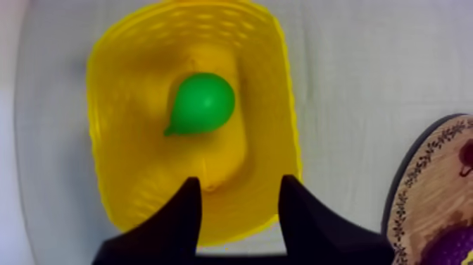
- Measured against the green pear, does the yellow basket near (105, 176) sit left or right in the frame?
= left
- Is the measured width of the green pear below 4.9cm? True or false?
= False
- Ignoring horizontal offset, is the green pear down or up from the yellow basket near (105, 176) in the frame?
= up
